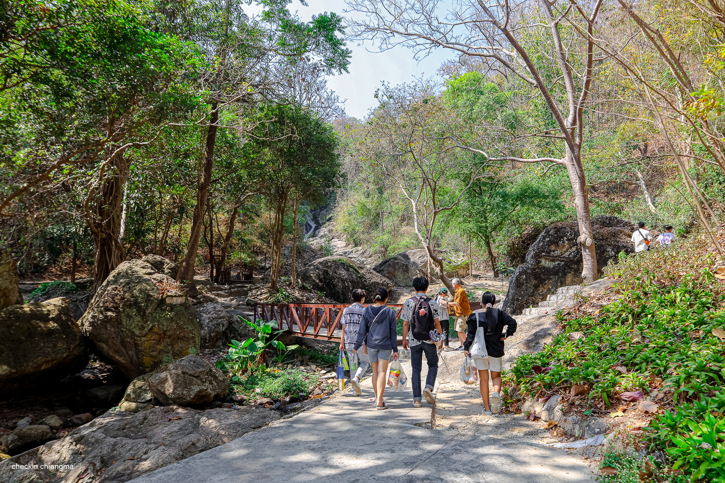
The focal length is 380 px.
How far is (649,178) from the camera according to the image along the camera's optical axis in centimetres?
1792

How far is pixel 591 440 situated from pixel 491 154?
12.0 meters

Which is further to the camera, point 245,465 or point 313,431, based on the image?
point 313,431

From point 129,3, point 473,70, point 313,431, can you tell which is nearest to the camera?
point 313,431

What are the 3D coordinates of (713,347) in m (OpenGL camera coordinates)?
(3.12, -0.94, -3.39)

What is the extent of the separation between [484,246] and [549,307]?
12929 mm

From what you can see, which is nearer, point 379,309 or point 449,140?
point 379,309

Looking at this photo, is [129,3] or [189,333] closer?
[129,3]

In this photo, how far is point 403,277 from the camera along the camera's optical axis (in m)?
20.7

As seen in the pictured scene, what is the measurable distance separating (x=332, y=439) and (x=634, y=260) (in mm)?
6138

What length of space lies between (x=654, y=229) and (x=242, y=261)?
18.8 metres

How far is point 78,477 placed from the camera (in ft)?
13.3

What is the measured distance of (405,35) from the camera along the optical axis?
8.91 metres

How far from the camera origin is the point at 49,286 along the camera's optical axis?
39.3ft

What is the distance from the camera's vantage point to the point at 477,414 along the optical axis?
4.33m

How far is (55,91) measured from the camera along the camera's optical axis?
6055 mm

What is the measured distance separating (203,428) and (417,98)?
1195 cm

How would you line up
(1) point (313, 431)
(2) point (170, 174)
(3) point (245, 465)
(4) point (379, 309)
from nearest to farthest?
(3) point (245, 465)
(1) point (313, 431)
(4) point (379, 309)
(2) point (170, 174)

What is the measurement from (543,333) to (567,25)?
973 cm

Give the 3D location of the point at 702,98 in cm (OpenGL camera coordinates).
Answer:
(366, 154, -411)

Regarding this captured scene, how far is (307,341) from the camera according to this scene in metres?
12.3

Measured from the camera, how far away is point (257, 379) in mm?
8359

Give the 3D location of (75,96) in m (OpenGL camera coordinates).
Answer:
(-4.77, 2.41, -6.35)
